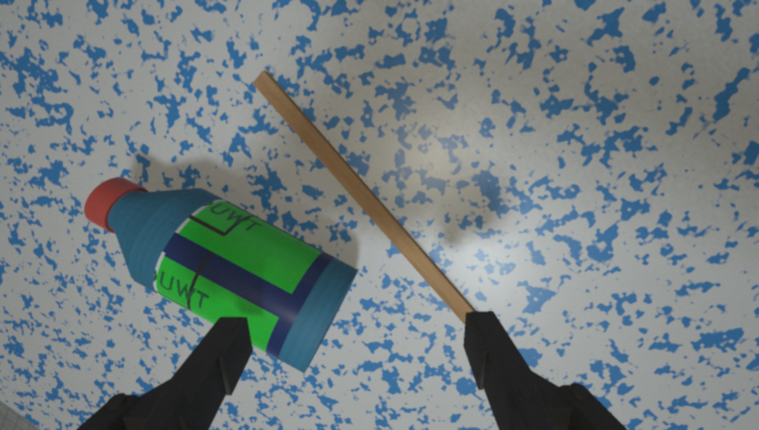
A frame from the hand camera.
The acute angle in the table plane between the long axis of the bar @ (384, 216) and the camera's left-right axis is 48 degrees.
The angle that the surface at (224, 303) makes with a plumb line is 89 degrees.
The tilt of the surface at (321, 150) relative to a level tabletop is 0 degrees.
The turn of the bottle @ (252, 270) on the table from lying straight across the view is 26 degrees.
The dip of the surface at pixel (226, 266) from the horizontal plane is 32 degrees.
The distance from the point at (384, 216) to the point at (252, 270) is 8 cm.
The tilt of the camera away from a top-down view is 16 degrees.
